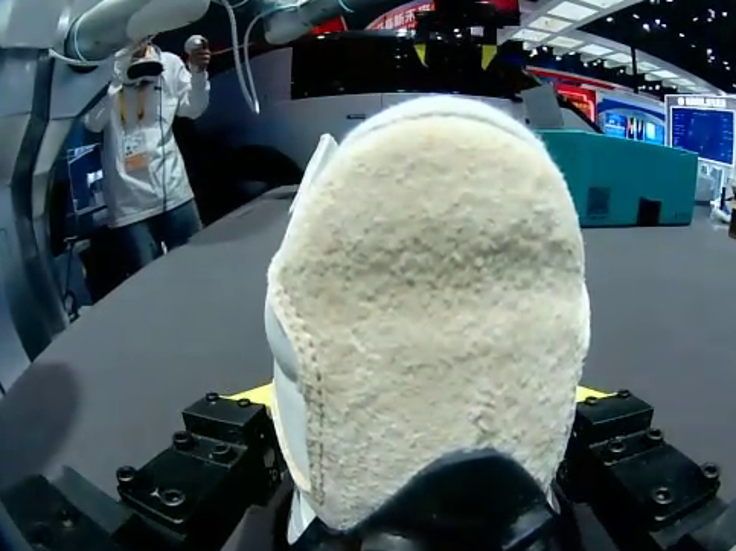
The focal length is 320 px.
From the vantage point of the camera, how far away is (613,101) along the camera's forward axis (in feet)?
13.425

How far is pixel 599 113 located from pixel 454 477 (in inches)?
263.40

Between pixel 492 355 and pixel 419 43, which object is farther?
pixel 419 43

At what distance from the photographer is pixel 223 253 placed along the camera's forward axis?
1.311 ft

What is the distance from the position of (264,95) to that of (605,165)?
104.56 inches

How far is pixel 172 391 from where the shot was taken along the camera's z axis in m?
0.162

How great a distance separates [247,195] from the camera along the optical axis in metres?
2.595

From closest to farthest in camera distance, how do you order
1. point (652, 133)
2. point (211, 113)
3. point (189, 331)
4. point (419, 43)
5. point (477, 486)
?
point (477, 486) → point (189, 331) → point (419, 43) → point (211, 113) → point (652, 133)

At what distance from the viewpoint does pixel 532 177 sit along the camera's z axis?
0.173 feet

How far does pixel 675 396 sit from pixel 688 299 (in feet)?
0.479

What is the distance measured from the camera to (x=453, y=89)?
226.4 cm

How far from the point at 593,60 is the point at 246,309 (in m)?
7.103

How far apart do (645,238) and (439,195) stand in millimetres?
457

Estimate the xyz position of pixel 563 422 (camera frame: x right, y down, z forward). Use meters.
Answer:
(0.040, 0.032, 0.054)

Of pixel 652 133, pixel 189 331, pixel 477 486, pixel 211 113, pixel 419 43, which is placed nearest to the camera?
pixel 477 486

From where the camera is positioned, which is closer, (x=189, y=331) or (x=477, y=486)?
(x=477, y=486)

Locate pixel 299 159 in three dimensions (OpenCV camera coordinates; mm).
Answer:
(-582, -937, 2486)

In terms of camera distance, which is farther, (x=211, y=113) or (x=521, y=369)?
(x=211, y=113)

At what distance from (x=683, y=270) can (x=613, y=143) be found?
0.212m

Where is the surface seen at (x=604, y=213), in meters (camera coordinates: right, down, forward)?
(0.338, -0.089, 0.370)

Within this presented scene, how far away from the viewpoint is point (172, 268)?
36.4cm

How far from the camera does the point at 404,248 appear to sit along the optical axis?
0.055m

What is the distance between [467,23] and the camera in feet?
1.153
